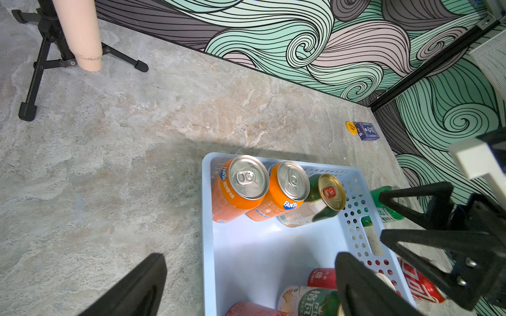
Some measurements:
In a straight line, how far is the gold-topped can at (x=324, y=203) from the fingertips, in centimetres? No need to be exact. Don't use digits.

Nineteen centimetres

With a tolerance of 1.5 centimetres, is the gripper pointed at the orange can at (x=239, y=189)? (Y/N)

N

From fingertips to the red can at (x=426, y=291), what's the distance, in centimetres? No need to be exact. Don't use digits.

Thirty-seven centimetres

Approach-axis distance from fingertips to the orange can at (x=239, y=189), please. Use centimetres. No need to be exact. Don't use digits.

Eleven centimetres

